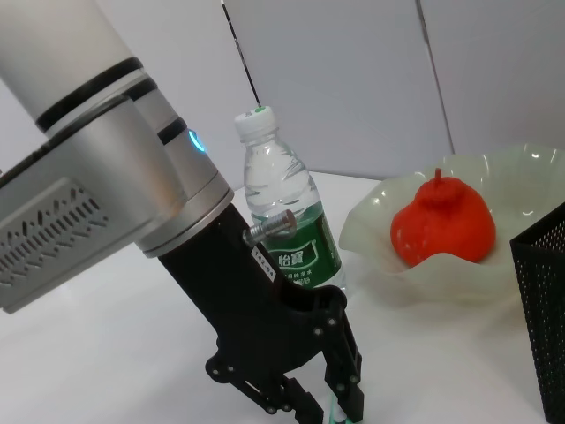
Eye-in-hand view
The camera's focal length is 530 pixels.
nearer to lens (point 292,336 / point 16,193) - Point 16,193.
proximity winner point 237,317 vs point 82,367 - Point 237,317.
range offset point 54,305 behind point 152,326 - 14.6 centimeters.
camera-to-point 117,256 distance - 79.2 centimeters.
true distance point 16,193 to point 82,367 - 35.3 centimeters.
